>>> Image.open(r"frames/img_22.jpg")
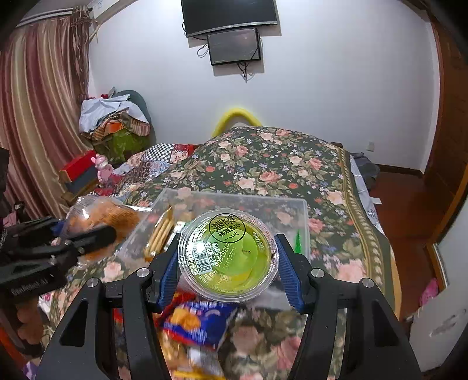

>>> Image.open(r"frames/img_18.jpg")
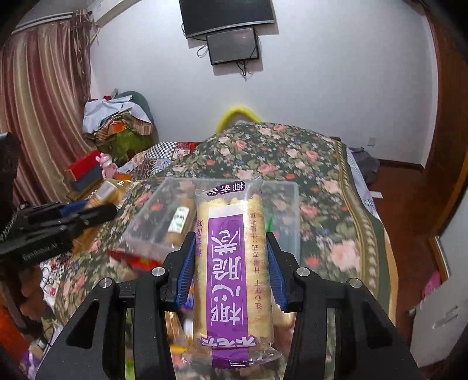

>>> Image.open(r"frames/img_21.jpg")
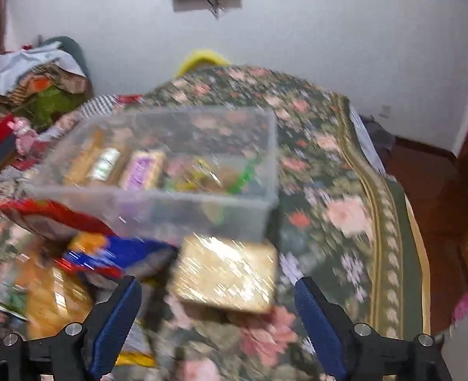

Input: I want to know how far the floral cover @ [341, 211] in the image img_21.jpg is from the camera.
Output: 23.5 cm
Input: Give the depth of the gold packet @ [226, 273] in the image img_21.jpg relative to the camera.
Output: 17.0 cm
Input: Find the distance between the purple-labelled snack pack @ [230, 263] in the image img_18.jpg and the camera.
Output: 8.9 cm
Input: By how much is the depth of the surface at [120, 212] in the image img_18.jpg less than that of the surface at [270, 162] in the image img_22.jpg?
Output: 10.7 cm
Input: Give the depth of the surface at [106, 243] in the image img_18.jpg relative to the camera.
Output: 37.2 cm
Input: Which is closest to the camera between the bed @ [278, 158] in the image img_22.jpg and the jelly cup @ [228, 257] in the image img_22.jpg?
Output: the jelly cup
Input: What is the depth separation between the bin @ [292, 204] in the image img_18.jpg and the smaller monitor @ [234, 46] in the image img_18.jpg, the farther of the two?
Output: 77.9 cm
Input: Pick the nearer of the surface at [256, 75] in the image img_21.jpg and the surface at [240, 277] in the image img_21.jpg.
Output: the surface at [240, 277] in the image img_21.jpg
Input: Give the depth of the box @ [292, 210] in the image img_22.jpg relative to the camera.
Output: 27.5 cm
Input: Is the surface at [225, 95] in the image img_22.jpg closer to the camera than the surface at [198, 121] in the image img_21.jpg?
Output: no
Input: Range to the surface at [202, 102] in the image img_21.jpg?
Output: 57.8 cm
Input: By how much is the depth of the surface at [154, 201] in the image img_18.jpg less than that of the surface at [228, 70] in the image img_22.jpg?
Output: 89.6 cm
